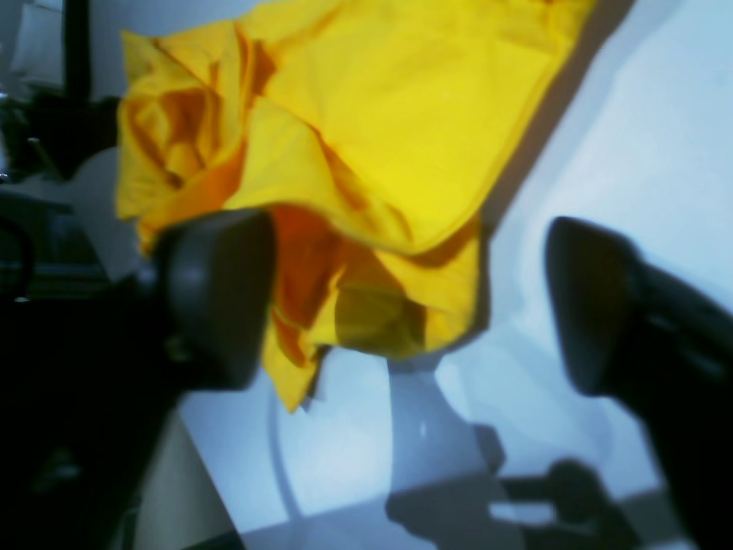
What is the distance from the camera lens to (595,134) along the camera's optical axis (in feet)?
0.410

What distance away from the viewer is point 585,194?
12.7cm

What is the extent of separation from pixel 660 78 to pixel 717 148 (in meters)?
0.027

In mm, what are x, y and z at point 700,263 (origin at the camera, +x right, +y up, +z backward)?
(90, 3, -104)

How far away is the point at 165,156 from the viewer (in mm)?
282

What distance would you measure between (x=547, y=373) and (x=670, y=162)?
7.4cm

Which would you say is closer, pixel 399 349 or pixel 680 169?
pixel 680 169

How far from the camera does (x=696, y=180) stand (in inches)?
4.12

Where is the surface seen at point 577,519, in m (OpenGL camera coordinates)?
(0.067, -0.078, -0.127)

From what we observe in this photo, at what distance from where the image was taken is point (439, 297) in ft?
0.477

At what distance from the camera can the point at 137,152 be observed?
284 mm

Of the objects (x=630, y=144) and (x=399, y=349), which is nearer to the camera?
(x=630, y=144)

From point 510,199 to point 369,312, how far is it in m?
0.068

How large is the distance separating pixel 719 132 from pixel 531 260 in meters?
0.062

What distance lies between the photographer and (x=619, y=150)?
0.119 m

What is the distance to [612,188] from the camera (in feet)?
0.396

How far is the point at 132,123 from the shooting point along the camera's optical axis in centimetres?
28.3

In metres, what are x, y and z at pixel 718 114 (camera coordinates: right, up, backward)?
(0.093, 0.043, -0.102)

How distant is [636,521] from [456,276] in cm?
9.0

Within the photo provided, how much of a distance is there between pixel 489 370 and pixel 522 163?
0.077m
